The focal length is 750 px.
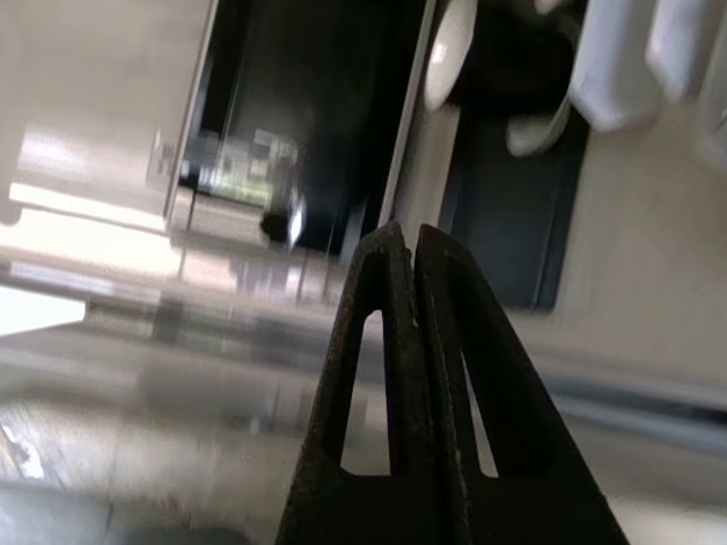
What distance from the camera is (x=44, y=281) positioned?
71.3cm

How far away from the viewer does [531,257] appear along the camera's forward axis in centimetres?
60.5

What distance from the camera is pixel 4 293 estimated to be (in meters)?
0.689

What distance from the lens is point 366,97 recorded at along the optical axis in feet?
3.267
